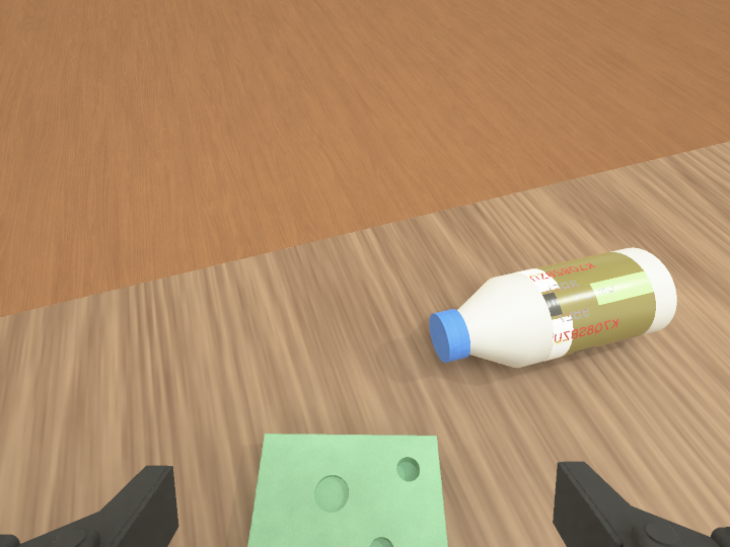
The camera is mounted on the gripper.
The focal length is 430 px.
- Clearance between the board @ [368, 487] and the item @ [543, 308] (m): 0.041
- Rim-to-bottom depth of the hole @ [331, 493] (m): 0.003
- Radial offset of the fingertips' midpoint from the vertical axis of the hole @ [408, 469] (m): 0.047
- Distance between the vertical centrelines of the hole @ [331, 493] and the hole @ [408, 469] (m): 0.040
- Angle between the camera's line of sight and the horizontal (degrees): 51
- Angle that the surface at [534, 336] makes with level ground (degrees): 52
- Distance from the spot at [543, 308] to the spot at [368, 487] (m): 0.134
